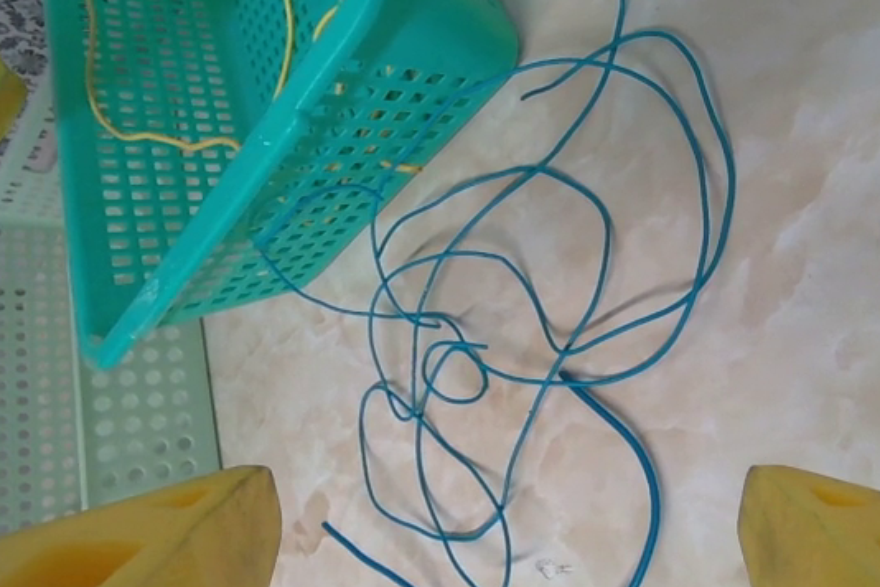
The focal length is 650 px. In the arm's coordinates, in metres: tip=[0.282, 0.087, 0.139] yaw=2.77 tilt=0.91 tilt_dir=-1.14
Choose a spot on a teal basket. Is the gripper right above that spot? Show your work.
Teal basket: at (167, 221)
Spot straight below the gripper: (808, 414)
Gap right in the image ≈ -0.305 m
Gap up in the image ≈ 0.087 m
Image right, in the arm's axes = (cos(yaw), sin(yaw)) = (cos(2.77), sin(2.77)) = (-0.932, 0.363)
Image up, in the arm's axes = (-sin(yaw), cos(yaw)) = (-0.363, -0.932)
Move = gap right × image right + gap up × image up = -0.305 × (-0.932, 0.363) + 0.087 × (-0.363, -0.932) = (0.253, -0.192) m
Goal = tip + move = (0.282, 0.087) + (0.253, -0.192) = (0.535, -0.105) m
Length of the move = √(0.253² + (-0.192)²) = 0.318 m
Lined up (within 0.02 m)? 0.318 ≥ 0.02, so no
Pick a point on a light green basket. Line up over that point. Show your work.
Light green basket: at (131, 427)
Spot straight below the gripper: (808, 414)
Gap right in the image ≈ -0.369 m
Gap up in the image ≈ -0.029 m
Image right, in the arm's axes = (cos(yaw), sin(yaw)) = (cos(2.77), sin(2.77)) = (-0.932, 0.363)
Image up, in the arm's axes = (-sin(yaw), cos(yaw)) = (-0.363, -0.932)
Move = gap right × image right + gap up × image up = -0.369 × (-0.932, 0.363) + (-0.029) × (-0.363, -0.932) = (0.354, -0.107) m
Goal = tip + move = (0.282, 0.087) + (0.354, -0.107) = (0.636, -0.020) m
Length of the move = √(0.354² + (-0.107)²) = 0.370 m
Lined up before moving (within 0.02 m)? 0.370 ≥ 0.02, so no
